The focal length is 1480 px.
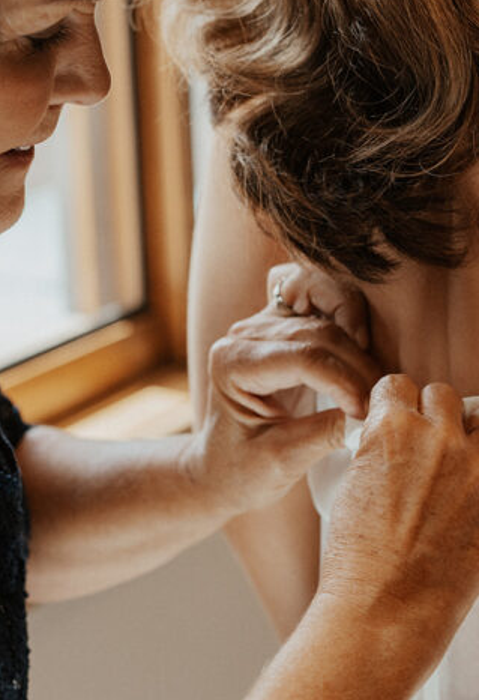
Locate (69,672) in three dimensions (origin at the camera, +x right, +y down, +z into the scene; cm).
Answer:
(-20, 38, 174)

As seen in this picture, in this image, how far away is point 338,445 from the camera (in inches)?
49.1

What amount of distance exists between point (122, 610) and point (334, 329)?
74 cm

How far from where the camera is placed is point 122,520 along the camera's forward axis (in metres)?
1.38

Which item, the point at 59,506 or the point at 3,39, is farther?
the point at 59,506

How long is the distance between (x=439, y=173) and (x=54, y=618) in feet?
2.80

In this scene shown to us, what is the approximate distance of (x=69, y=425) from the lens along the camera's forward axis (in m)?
2.06

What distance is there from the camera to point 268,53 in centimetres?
113

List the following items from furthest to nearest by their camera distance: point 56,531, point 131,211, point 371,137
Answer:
point 131,211 > point 56,531 > point 371,137

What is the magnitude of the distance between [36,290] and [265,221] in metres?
0.98

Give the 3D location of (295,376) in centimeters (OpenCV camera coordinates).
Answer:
(4, 2, 117)

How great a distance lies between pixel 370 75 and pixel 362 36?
0.03m

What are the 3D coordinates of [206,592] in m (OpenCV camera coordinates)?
(-0.04, 0.32, 1.95)

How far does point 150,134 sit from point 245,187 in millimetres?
1100

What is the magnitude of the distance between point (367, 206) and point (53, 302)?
1161mm

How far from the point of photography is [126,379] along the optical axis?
2.24 metres

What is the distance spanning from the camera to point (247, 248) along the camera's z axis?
1304 millimetres

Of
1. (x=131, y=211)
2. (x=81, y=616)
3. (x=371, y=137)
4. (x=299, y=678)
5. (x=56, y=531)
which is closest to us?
(x=299, y=678)

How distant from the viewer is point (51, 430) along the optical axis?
148 cm

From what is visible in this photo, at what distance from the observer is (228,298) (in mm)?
1322

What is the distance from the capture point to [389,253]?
1139mm

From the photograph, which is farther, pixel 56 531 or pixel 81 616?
pixel 81 616

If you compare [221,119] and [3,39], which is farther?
[221,119]
